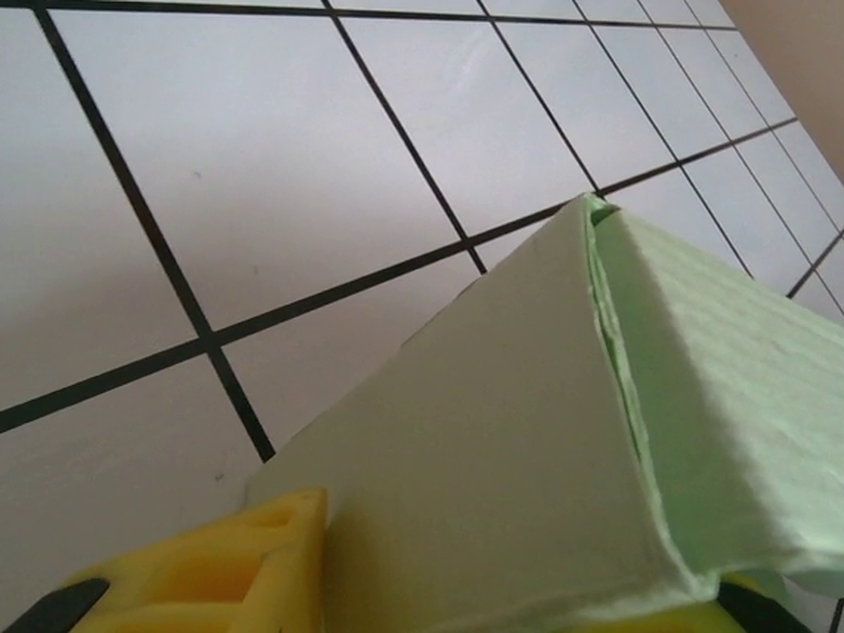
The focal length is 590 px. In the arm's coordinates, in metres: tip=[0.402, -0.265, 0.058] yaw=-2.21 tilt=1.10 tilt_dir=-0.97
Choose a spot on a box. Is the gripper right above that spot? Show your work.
Box: pixel (519, 453)
Spot straight below the gripper: (406, 521)
Error right in the image ~ -0.005 m (as if seen from straight overhead; perspective puts the point's pixel right of the landing spot)
Error up in the image ~ 0.003 m
Image right, in the arm's axes = (cos(yaw), sin(yaw)) = (cos(-2.21), sin(-2.21)) = (-0.597, -0.803)
Image up, in the arm's axes = (-sin(yaw), cos(yaw)) = (0.803, -0.597)
Move = error right * image right + error up * image up = -0.005 * (-0.597, -0.803) + 0.003 * (0.803, -0.597) = (0.005, 0.002) m
Target = tip + move = (0.402, -0.265) + (0.005, 0.002) = (0.407, -0.263) m
Distance to move = sqrt(0.005**2 + 0.002**2) = 0.005 m
Lined up (within 0.02 m)? 0.005 < 0.02, so yes
